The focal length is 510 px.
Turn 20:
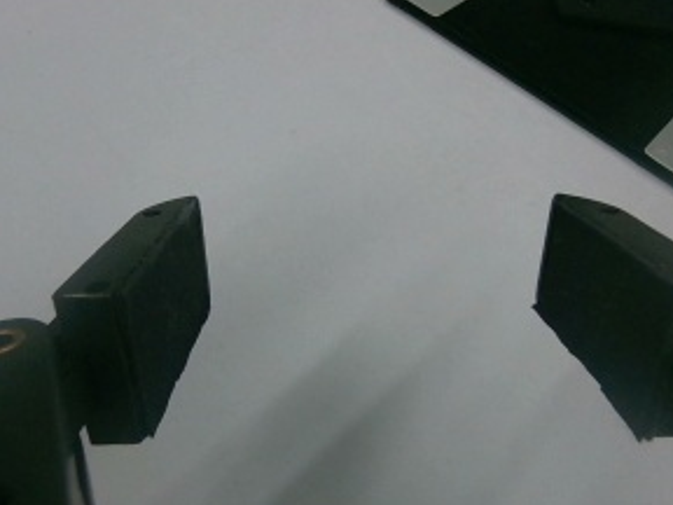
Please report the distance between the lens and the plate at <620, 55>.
232 mm.
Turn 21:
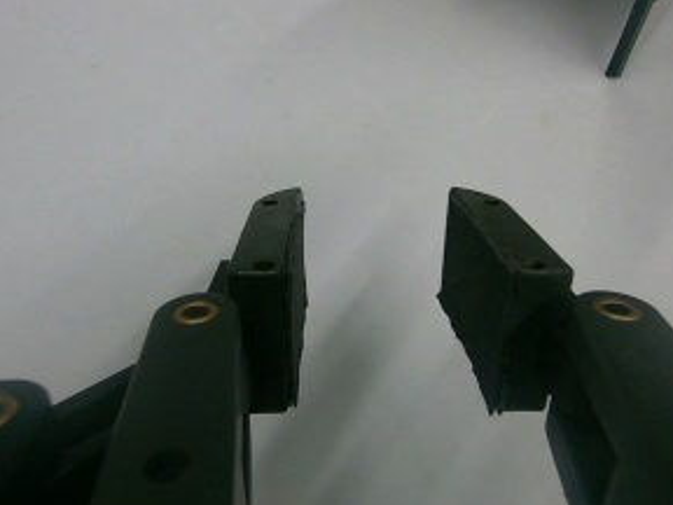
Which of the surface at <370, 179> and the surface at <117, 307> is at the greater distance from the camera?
The surface at <370, 179>.
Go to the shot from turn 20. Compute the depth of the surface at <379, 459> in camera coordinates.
130 mm.
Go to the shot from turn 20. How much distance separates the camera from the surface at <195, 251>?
99 mm.
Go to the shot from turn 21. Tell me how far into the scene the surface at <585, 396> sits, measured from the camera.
69 mm.
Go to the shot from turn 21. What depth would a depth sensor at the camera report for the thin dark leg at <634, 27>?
187 mm.
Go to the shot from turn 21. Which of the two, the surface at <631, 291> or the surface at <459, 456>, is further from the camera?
The surface at <631, 291>.
